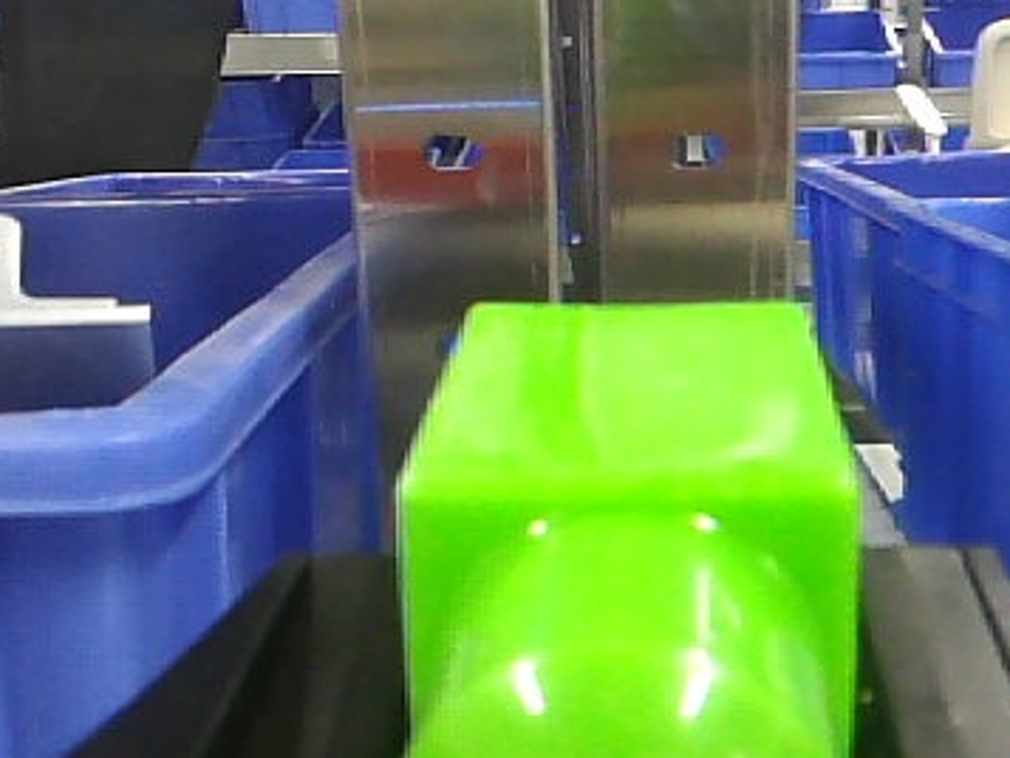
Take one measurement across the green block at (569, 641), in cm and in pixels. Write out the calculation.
Real size ≈ 2.9 cm
Endpoints: (406, 638), (856, 648)
Size in the image = √((856 − 406)² + (648 − 638)²) = 450 px
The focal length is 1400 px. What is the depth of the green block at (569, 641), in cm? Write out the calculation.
Distance from the camera = focal length × real size / size in the image = 1400 × 2.9 / 450 = 9.0 cm
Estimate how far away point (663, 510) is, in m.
0.091
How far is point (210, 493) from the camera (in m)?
0.258
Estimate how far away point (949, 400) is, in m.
0.581
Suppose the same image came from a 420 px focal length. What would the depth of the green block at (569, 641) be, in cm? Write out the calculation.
Distance from the camera = focal length × real size / size in the image = 420 × 2.9 / 450 = 2.7 cm
